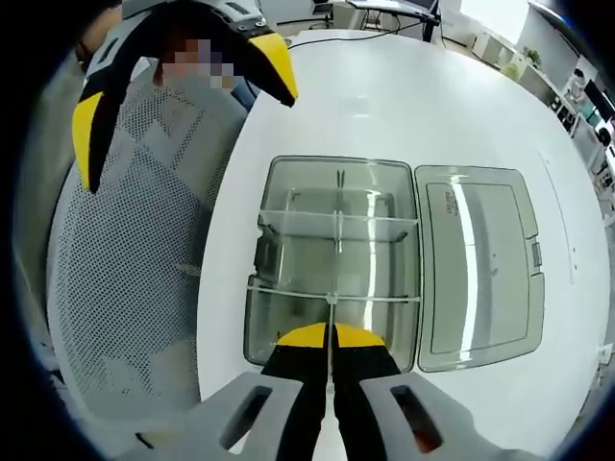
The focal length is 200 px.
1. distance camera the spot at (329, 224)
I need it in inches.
6.2in
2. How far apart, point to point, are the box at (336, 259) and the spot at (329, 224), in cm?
3.7cm
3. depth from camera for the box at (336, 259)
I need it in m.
0.177m
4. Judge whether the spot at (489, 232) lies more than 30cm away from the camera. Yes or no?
No
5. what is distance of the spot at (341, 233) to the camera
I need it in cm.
17.4cm
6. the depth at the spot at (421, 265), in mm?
125mm
